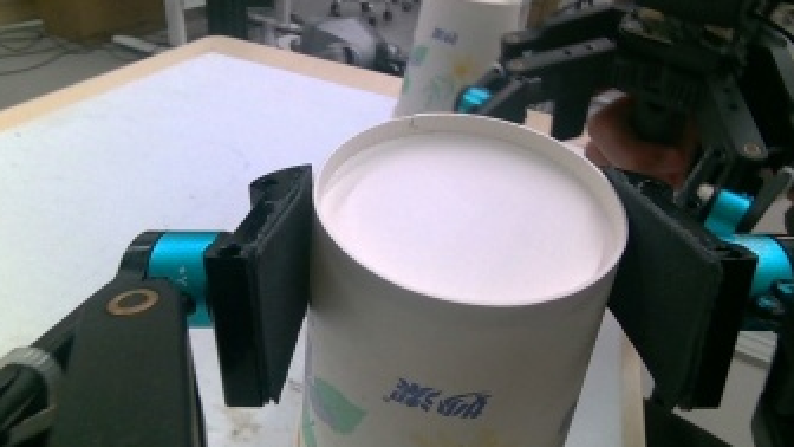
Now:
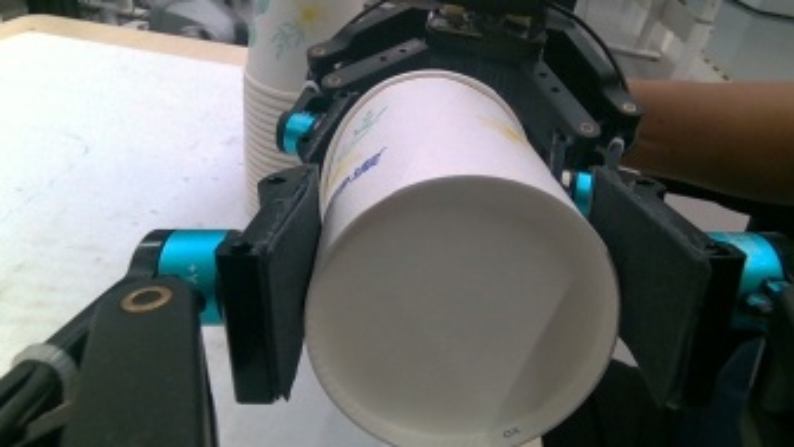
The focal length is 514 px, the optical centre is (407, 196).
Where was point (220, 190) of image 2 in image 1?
hidden
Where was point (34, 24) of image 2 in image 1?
[214, 45]
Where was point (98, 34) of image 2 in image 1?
[264, 56]
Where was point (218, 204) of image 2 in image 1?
hidden
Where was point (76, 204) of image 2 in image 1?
[235, 215]
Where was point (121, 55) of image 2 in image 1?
[281, 78]
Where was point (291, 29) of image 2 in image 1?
[443, 82]
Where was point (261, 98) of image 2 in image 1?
hidden
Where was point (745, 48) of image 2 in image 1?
out of view
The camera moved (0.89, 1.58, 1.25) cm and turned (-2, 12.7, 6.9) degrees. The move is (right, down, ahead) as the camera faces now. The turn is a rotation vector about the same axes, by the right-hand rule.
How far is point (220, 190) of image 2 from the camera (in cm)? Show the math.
Match in image 1: hidden, so can't triangulate
Depth by eye ≈ 35.8 cm
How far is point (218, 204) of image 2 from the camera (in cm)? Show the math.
Match in image 1: hidden, so can't triangulate
Depth by eye ≈ 34.4 cm
